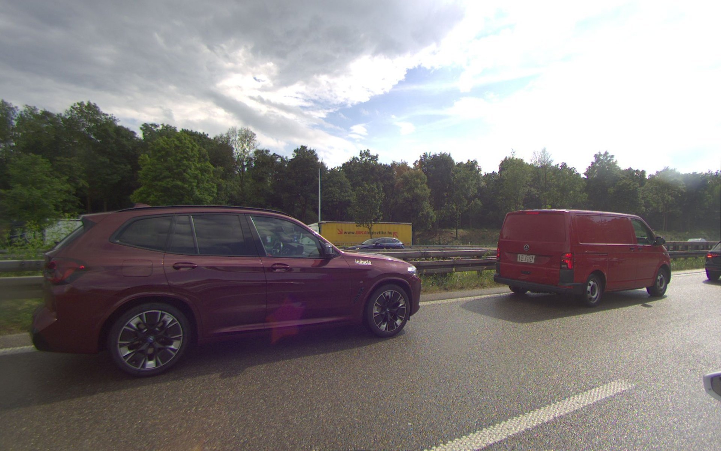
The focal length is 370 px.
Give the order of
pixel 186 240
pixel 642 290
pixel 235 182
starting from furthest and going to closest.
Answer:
pixel 235 182 → pixel 642 290 → pixel 186 240

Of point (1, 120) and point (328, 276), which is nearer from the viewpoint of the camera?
point (328, 276)

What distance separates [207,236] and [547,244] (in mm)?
6316

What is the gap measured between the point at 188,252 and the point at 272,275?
2.96 feet

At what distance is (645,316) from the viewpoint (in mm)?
6585

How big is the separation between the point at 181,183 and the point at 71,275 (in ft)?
102

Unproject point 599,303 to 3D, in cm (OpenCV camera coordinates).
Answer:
(486, 147, 759)

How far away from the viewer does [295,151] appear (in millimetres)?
65038

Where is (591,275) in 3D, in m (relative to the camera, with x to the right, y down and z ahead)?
(4.60, 0.91, 7.45)

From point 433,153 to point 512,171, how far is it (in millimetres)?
15908

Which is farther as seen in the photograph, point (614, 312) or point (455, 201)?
point (455, 201)

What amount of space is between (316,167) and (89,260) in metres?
60.5

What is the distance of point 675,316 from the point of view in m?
6.49

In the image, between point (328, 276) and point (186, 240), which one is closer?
point (186, 240)

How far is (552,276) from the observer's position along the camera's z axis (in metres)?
7.24

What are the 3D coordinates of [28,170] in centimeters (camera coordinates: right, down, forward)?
(-2506, -413, 2770)

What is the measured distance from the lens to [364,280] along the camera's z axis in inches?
189

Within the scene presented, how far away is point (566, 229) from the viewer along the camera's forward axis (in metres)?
7.19

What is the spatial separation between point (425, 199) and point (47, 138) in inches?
2509

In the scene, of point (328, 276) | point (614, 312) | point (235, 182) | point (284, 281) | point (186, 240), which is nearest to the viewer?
point (186, 240)

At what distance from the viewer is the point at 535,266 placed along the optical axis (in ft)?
24.6

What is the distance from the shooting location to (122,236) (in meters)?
3.70

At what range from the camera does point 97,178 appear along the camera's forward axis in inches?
2107
